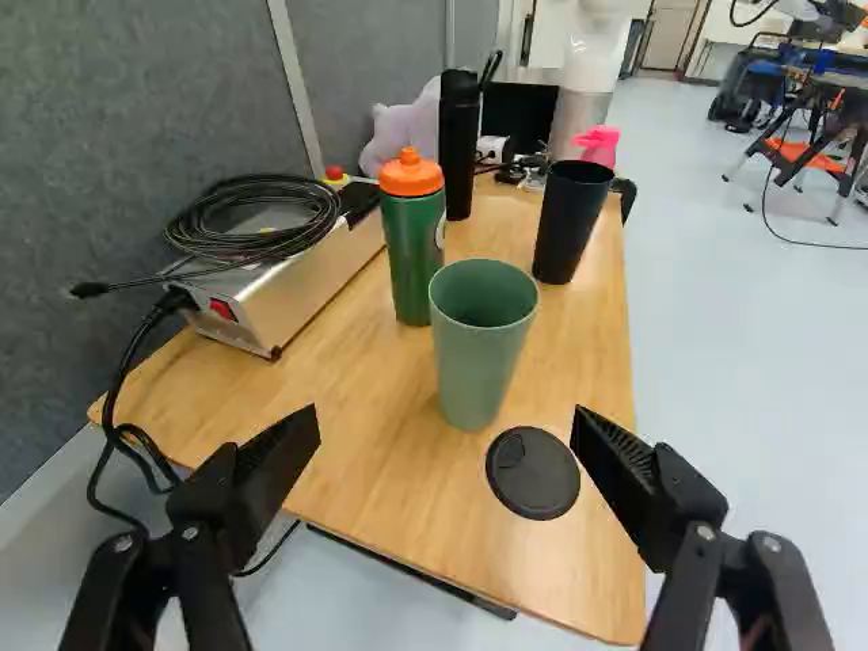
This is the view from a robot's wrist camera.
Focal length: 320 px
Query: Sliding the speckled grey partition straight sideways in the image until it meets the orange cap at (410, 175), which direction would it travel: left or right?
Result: right
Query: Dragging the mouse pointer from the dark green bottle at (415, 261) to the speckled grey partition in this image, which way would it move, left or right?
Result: left
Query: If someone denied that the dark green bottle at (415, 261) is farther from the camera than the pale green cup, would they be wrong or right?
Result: wrong
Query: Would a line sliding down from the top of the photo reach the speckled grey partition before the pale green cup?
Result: yes
